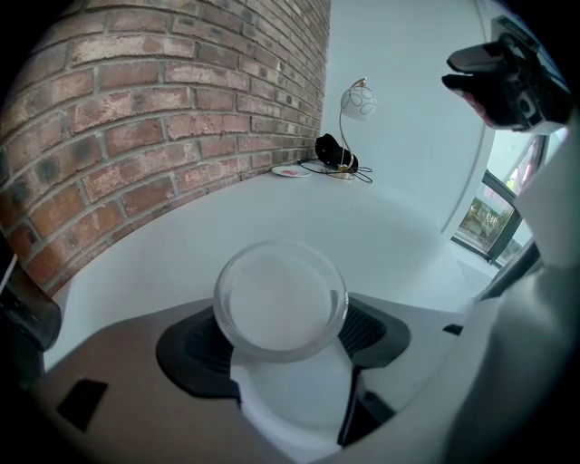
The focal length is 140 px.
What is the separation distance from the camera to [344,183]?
0.48 m

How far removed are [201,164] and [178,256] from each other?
229mm

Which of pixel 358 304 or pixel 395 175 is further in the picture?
pixel 395 175

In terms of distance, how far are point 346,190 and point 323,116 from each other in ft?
2.33

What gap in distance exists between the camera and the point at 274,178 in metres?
0.44

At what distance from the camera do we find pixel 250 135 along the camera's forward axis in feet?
1.19

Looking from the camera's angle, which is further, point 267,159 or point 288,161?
point 288,161

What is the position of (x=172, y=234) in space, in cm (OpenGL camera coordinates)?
(-19.8, -0.8, -19.0)

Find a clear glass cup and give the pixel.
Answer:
(281, 298)

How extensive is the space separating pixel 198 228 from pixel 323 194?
308mm

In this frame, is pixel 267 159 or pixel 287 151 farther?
pixel 287 151

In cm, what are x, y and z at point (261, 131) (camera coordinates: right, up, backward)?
(-9.4, 32.5, -39.2)

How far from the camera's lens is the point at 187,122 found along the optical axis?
0.20 metres

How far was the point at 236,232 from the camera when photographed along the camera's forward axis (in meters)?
0.21

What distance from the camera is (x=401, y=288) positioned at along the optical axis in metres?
0.14

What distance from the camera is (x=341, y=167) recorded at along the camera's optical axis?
553 millimetres

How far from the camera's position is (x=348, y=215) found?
279 millimetres

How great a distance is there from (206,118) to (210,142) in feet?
0.19
